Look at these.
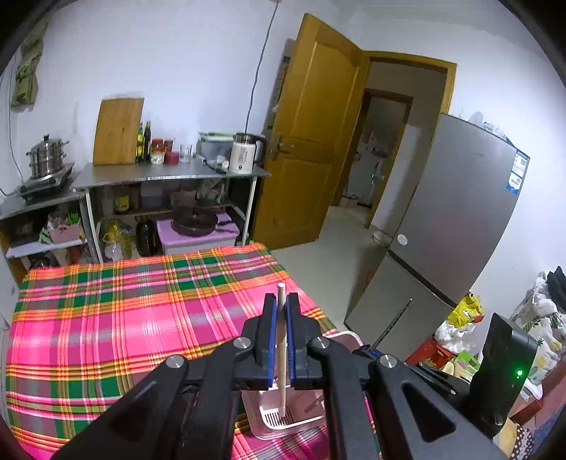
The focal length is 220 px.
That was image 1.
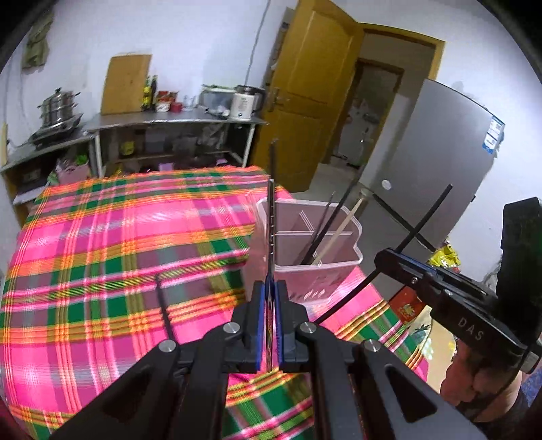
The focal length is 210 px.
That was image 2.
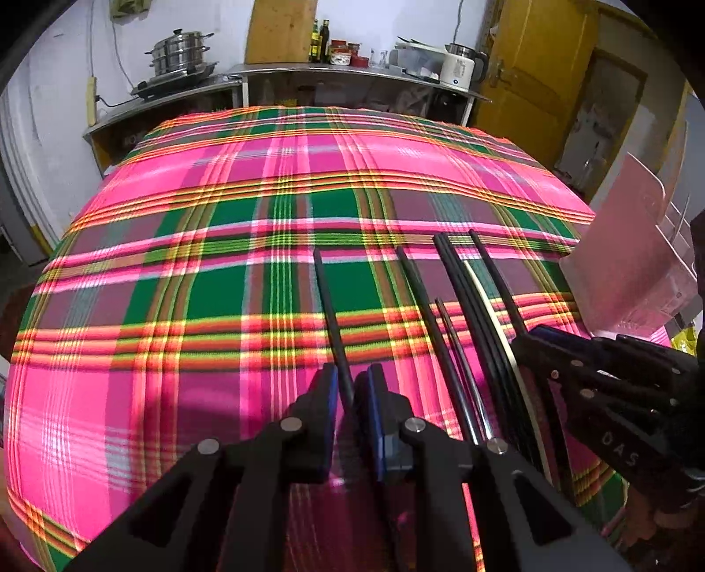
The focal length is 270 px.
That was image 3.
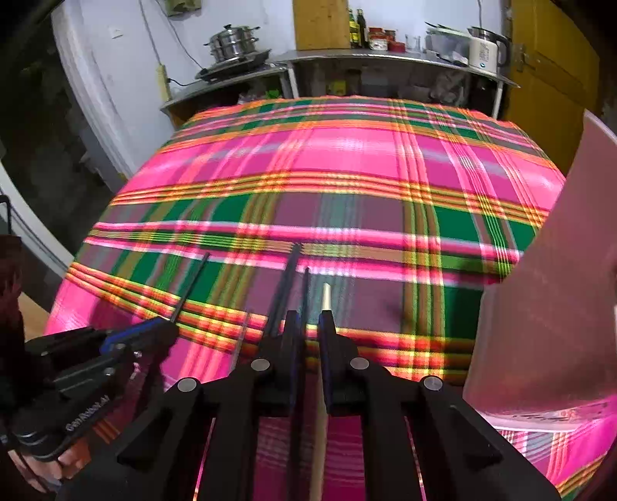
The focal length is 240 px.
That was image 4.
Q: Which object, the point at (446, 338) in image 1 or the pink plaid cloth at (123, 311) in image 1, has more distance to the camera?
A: point at (446, 338) in image 1
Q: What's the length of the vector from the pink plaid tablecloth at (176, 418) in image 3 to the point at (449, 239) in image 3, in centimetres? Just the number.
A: 21.1
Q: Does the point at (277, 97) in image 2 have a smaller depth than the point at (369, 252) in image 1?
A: Yes.
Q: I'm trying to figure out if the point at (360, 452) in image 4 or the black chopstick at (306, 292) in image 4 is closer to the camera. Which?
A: point at (360, 452) in image 4
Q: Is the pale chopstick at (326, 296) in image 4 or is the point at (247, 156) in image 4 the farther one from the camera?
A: point at (247, 156) in image 4
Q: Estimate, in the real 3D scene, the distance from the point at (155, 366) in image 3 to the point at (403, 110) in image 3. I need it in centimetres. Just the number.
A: 158.8
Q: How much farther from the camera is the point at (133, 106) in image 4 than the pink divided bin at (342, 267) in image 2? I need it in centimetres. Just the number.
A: 48.9
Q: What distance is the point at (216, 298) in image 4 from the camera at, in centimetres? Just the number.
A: 16.6
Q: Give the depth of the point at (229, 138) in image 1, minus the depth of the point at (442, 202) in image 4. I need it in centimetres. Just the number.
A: 106.4
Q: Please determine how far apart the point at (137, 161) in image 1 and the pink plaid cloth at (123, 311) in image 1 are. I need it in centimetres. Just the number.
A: 120.0
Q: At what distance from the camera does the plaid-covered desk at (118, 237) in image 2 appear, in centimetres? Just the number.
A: 31.7
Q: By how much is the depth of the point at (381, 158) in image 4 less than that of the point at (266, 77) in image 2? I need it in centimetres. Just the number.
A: 122.8
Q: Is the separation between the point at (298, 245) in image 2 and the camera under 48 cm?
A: Yes.
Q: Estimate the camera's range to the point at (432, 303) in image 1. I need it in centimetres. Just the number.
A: 84.6
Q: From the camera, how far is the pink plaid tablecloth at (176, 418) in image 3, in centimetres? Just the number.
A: 10.2
